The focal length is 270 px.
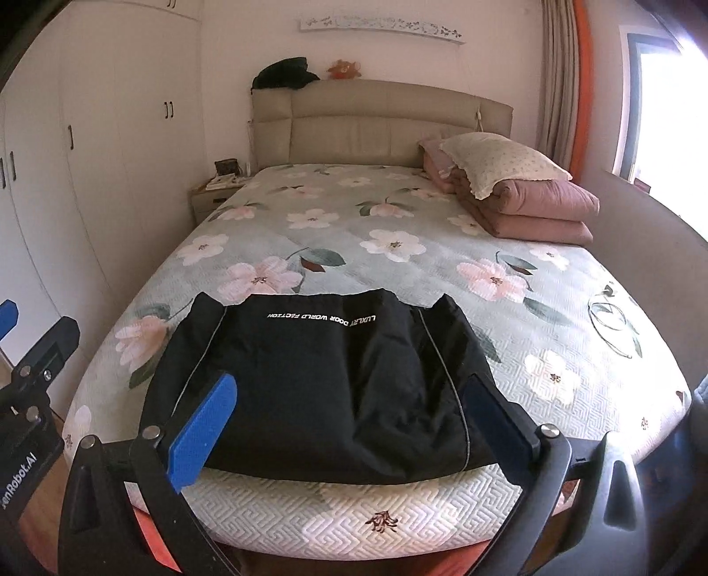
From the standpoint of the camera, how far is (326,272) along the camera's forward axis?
71.9cm

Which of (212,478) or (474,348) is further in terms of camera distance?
(474,348)

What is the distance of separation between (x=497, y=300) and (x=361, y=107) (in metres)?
1.680

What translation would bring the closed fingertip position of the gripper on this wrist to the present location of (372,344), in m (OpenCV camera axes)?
(0.028, 0.029, 0.257)

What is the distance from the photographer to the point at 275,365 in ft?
1.121

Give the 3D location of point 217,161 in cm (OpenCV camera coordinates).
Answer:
(-115.6, -117.7, 197.5)

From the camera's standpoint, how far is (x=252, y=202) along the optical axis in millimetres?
1167

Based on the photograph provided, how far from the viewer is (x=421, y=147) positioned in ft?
5.686

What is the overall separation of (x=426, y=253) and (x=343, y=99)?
4.897 ft

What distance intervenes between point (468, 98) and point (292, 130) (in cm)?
134.8

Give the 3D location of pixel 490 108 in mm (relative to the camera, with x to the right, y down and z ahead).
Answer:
(1065, -1456, 1551)

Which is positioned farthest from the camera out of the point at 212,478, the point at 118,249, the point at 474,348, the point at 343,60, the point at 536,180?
the point at 343,60

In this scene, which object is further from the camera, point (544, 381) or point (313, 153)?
point (313, 153)

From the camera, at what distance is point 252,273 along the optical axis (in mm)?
705

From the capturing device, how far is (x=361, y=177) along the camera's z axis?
4.987 feet

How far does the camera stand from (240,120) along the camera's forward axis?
1778mm

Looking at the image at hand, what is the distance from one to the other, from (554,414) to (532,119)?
2.459m

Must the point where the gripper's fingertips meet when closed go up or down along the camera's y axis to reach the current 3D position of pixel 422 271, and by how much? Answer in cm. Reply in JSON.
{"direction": "up", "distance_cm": 10.8}

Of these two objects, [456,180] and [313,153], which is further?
[313,153]

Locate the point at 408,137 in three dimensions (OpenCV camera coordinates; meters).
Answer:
(0.404, -1.145, 1.704)

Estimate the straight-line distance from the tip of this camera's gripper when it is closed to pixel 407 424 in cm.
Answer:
22.3

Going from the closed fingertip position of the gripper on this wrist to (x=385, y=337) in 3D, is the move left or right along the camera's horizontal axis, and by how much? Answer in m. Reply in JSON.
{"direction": "right", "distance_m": 0.048}

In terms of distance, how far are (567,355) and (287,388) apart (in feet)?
2.015

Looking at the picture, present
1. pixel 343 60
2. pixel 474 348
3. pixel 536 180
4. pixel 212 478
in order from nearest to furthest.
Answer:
pixel 212 478, pixel 474 348, pixel 536 180, pixel 343 60

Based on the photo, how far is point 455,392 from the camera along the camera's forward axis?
1.124 ft

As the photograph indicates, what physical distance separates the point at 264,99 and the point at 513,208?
1768 millimetres

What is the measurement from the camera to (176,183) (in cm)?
159.5
